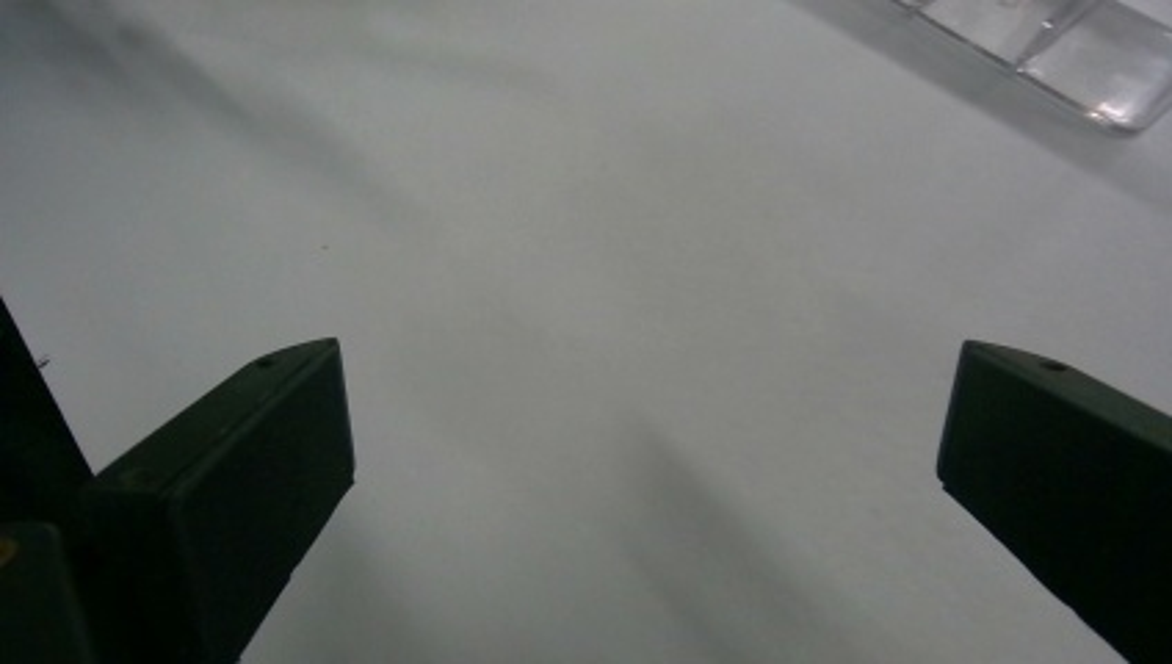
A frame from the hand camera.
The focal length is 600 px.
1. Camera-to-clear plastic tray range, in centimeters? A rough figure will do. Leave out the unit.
20
